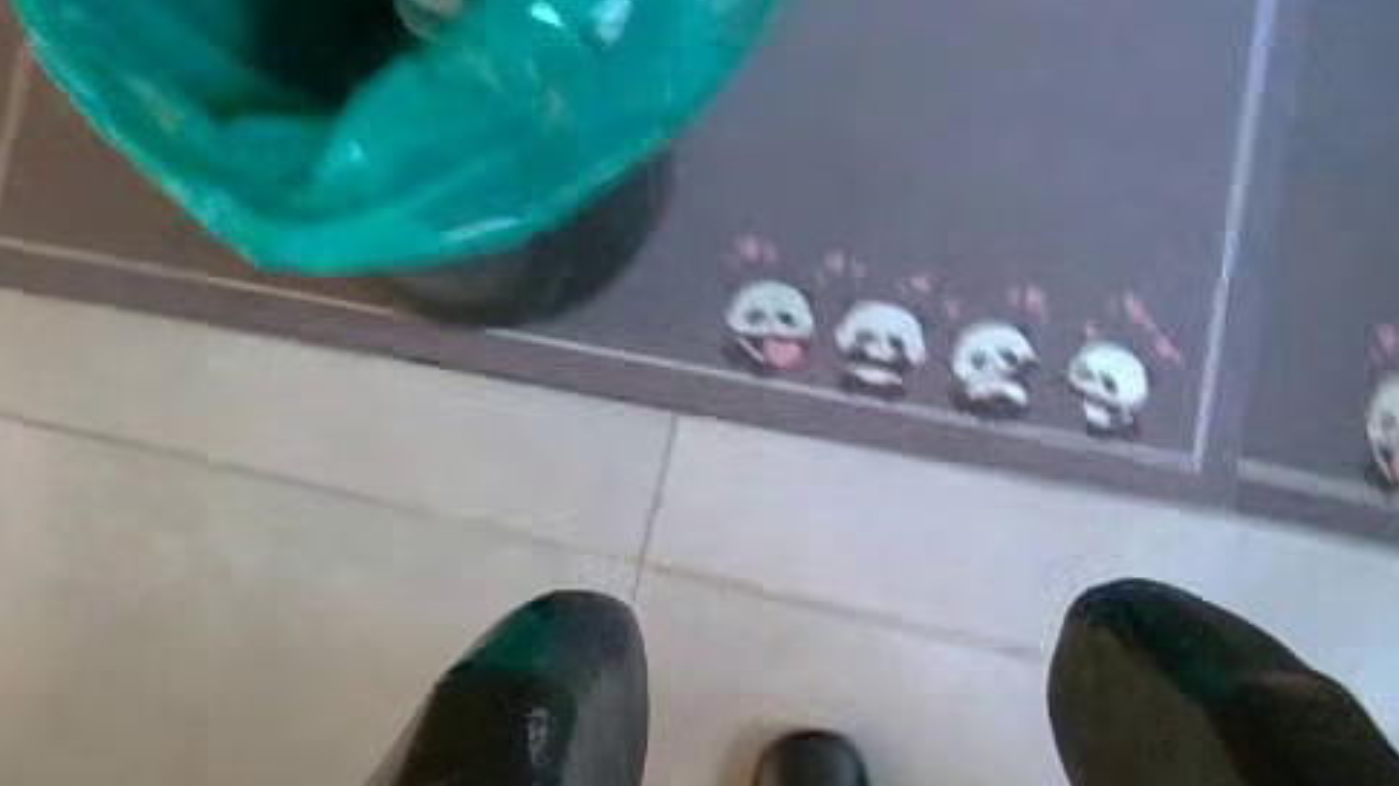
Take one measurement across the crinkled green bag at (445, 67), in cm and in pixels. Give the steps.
True size ~ 23.2 cm
Edge pixels: (44, 67), (735, 67)
Size in pixels = 735 - 44 = 691 px
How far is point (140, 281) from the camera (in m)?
0.65
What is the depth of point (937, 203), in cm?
65.8
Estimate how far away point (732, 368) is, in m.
0.65
